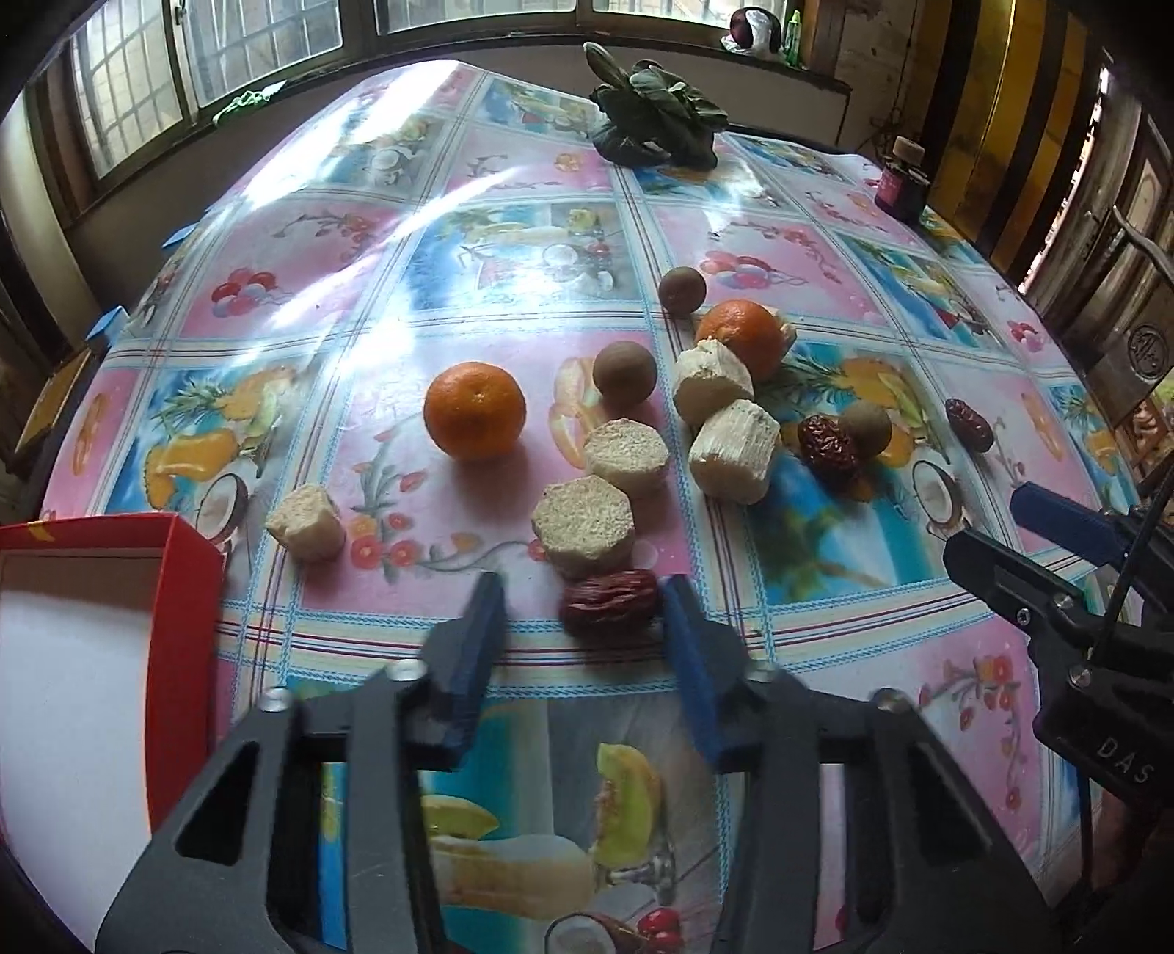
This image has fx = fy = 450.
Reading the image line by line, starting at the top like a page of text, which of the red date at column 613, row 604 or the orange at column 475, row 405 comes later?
the red date
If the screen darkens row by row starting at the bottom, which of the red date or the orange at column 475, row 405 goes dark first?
the red date
